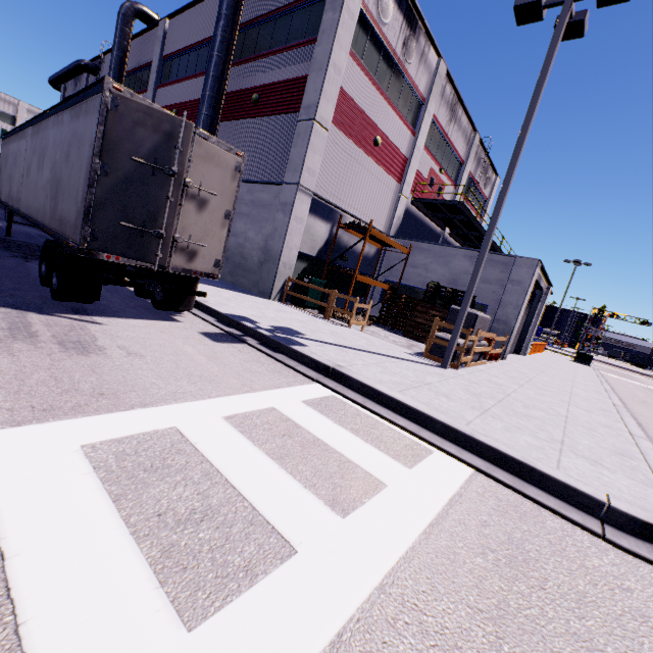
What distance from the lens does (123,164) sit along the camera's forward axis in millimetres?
5520

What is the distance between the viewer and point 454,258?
57.2ft

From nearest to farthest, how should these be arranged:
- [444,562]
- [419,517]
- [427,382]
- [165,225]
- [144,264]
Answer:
[444,562] < [419,517] < [165,225] < [144,264] < [427,382]

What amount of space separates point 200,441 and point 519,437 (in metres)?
4.91

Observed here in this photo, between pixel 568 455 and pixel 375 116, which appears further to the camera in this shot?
pixel 375 116

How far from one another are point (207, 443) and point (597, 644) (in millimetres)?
3429

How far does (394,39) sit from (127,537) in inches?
798

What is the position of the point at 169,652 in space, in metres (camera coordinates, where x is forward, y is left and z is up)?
(1.59, 0.76, -1.59)

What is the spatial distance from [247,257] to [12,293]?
9.76 meters

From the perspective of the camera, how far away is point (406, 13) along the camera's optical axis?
1534cm

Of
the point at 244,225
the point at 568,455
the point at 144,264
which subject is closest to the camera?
the point at 568,455

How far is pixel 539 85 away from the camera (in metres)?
8.33

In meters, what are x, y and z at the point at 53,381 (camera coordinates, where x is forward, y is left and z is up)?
(3.68, 3.07, -0.61)

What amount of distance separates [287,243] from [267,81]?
800 cm

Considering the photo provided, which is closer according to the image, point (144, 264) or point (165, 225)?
point (165, 225)

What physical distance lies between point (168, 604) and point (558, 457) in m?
5.35

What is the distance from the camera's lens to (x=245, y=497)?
2732 mm

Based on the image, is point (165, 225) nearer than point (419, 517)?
No

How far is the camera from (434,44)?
17.4 m

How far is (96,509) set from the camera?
224 cm

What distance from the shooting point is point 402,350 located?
10609mm

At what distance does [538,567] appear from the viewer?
2.86 metres

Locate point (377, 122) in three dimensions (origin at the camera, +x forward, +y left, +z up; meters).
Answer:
(16.09, -2.49, 10.03)
